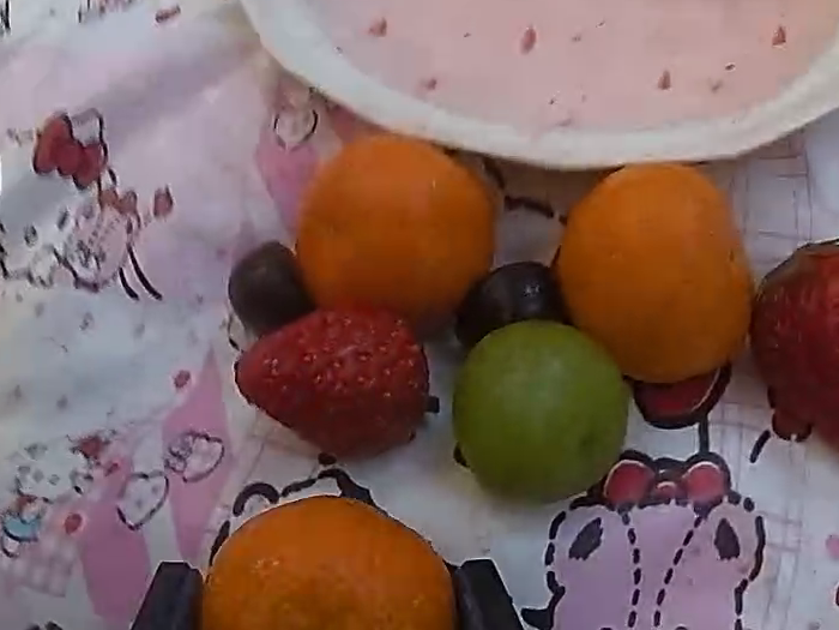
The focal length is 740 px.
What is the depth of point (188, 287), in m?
0.19
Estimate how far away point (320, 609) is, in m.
0.10
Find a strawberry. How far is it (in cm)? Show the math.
Position in the image: (345, 378)
Edges: (237, 384), (428, 384)
Span in the image = 428 - 237 = 191 px
Physical span ~ 3.6 cm
Distance from the camera = focal length * physical span / span in the image = 740 * 3.6 / 191 = 13.9 cm
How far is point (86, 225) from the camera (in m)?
0.20
